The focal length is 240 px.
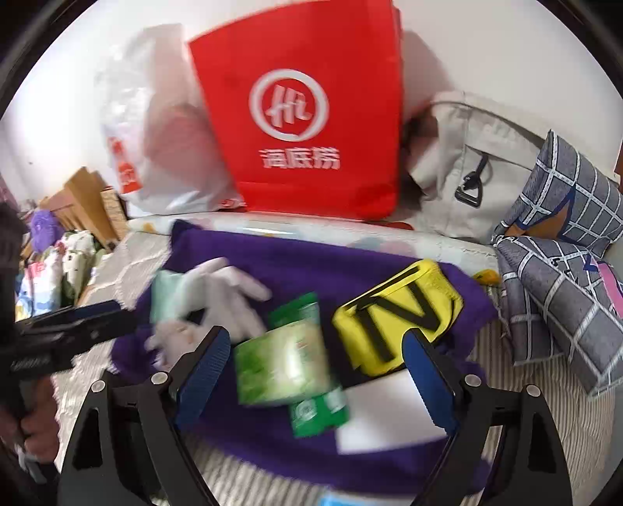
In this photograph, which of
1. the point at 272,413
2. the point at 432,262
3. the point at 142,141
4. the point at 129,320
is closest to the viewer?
the point at 129,320

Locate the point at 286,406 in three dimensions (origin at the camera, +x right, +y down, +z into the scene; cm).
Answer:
(-2.5, 11.9, 17.5)

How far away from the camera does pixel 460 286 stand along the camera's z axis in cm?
19.6

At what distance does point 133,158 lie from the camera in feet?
0.787

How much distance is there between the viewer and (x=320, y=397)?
161 mm

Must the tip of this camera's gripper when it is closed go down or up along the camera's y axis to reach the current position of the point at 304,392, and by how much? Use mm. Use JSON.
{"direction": "down", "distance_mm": 52}

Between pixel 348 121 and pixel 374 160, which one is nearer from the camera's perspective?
pixel 348 121

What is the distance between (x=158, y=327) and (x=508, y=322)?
352 millimetres

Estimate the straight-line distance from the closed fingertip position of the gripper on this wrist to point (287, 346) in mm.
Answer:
52

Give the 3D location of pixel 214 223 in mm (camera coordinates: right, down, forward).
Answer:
(-134, -54, 291)

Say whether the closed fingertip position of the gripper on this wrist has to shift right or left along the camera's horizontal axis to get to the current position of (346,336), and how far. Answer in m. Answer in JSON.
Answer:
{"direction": "right", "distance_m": 0.023}

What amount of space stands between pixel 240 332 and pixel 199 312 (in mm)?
57

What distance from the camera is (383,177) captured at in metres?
0.250

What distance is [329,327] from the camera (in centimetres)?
21.9

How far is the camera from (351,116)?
0.203 m

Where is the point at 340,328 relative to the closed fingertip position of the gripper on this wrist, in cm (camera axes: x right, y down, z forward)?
(1.9, 1.7, 6.6)

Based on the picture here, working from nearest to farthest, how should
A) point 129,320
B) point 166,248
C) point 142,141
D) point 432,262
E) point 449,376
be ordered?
1. point 449,376
2. point 129,320
3. point 432,262
4. point 142,141
5. point 166,248

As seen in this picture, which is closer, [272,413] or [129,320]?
[129,320]

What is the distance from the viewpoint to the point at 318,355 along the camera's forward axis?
16.1cm

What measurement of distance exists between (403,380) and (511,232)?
0.680ft

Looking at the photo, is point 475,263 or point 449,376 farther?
point 475,263

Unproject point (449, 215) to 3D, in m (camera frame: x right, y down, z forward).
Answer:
(0.159, -0.059, 0.249)

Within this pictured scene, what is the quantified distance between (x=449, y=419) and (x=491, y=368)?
178 millimetres

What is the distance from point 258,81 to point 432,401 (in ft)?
0.951

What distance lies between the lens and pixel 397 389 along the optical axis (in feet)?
0.428

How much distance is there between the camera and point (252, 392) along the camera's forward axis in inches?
6.66

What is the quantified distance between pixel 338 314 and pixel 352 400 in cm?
7.6
